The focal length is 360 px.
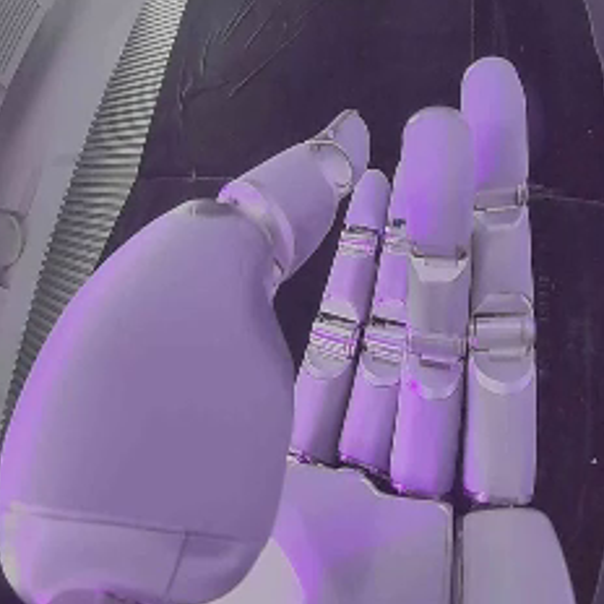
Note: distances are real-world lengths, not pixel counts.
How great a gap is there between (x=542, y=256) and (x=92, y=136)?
1.564 m

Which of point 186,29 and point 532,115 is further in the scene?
point 186,29

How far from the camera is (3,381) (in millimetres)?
1124

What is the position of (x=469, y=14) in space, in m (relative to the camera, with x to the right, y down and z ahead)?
(0.461, -0.593, 0.759)

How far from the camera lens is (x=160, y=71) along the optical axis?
1147 mm

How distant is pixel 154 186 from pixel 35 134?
3.185 feet

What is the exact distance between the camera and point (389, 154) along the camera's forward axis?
2.505 feet

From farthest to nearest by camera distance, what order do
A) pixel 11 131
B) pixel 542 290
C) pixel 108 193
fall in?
pixel 11 131 → pixel 108 193 → pixel 542 290

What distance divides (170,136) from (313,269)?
0.647 meters

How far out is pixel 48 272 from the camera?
3.777 ft

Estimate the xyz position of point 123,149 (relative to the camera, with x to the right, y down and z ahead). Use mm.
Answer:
(-643, -437, 1123)

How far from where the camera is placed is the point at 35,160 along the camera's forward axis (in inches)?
51.67

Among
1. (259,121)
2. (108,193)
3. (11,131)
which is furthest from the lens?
(11,131)

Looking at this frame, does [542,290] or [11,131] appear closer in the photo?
[542,290]

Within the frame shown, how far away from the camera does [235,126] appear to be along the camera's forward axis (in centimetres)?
94.5

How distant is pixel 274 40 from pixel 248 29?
129 mm

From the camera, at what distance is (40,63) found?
4.484 feet

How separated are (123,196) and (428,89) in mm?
963

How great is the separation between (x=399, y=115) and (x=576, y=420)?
0.648 metres

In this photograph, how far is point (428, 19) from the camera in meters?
0.798

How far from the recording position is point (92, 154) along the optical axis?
1199mm

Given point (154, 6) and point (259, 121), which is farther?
point (154, 6)

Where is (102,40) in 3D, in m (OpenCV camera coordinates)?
(-0.994, -1.050, 1.397)
